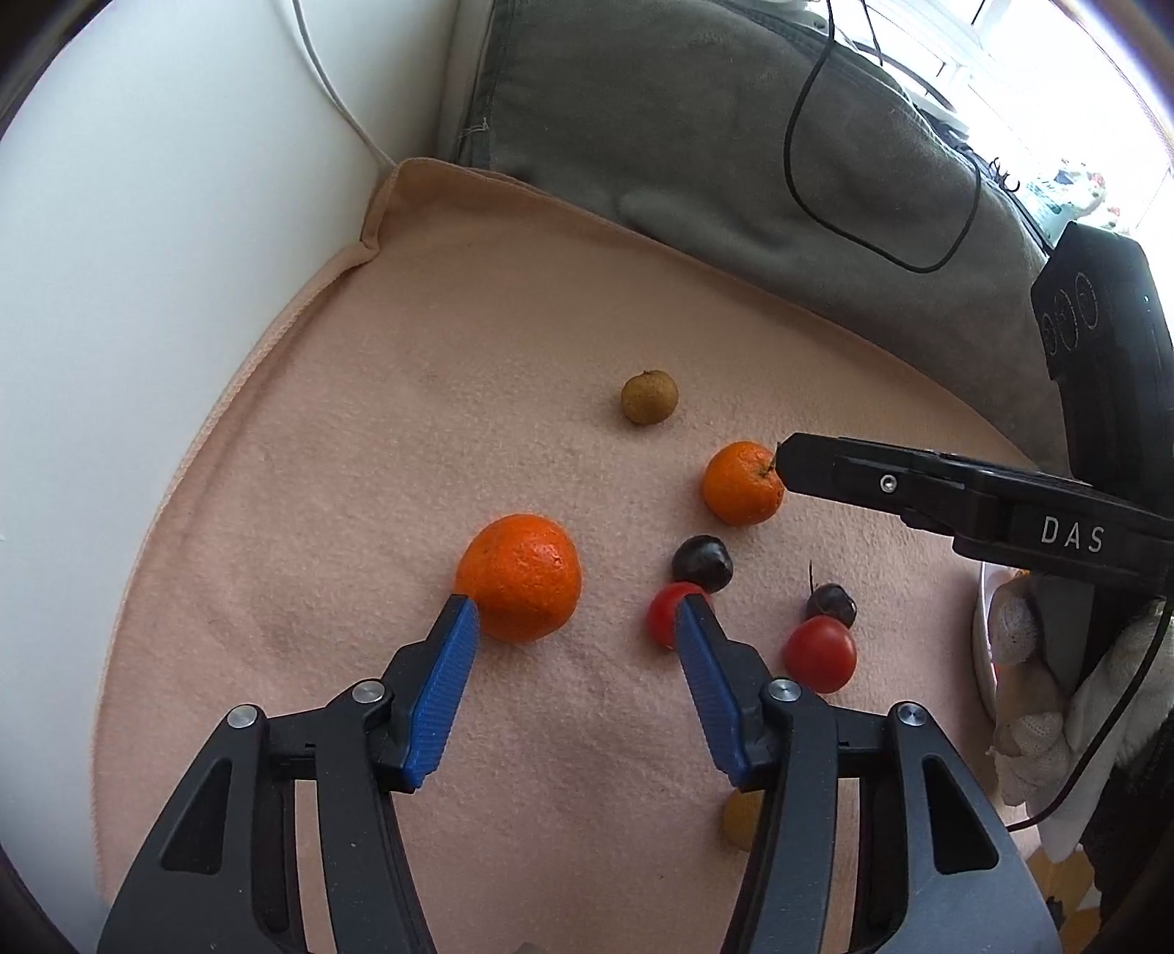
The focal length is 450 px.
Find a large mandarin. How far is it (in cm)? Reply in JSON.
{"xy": [519, 577], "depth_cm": 12.5}
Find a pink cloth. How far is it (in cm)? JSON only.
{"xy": [367, 456], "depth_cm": 16.3}
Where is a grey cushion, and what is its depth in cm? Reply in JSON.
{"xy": [698, 133], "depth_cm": 20.7}
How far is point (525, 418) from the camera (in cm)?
19.1
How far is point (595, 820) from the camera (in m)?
0.12
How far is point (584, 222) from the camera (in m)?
0.26
